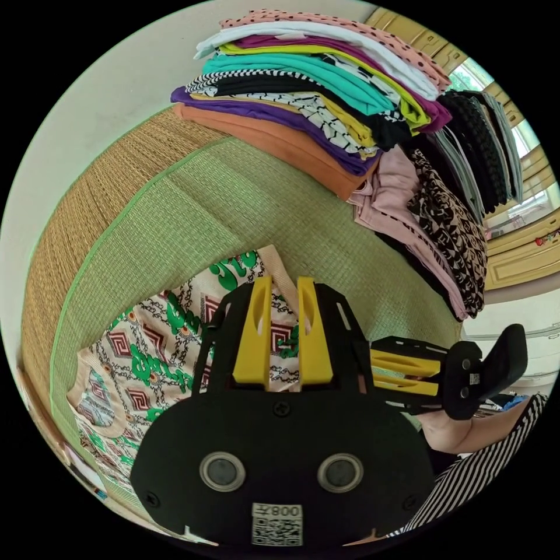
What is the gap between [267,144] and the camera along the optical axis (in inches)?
9.31

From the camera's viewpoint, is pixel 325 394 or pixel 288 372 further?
pixel 288 372

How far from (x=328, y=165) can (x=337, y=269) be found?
6.66 inches

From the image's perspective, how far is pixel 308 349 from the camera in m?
0.073

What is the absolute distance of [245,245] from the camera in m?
0.223

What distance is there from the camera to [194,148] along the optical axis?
9.04 inches

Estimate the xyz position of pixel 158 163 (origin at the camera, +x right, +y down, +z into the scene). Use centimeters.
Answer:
(-24.0, -23.7, 21.1)

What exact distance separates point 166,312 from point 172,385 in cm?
10.4

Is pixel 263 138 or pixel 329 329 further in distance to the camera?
pixel 263 138

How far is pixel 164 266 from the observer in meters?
0.195

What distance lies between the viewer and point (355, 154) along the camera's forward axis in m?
0.179

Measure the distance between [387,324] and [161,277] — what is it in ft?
1.205

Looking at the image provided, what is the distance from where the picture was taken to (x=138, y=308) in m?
0.175

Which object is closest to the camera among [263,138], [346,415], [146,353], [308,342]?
[346,415]

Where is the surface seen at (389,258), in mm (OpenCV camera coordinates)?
(210, -50, 277)

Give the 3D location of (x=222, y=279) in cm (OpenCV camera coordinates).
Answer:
(-7.5, -0.6, 20.2)

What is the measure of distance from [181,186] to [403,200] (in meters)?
0.422

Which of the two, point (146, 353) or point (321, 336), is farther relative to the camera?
point (146, 353)

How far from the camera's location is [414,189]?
0.258 metres

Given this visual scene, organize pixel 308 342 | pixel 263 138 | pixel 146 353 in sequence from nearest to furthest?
pixel 308 342
pixel 146 353
pixel 263 138

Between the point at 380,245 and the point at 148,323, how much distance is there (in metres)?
0.404

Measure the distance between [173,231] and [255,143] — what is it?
0.226m

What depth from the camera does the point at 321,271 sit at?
24.1 cm
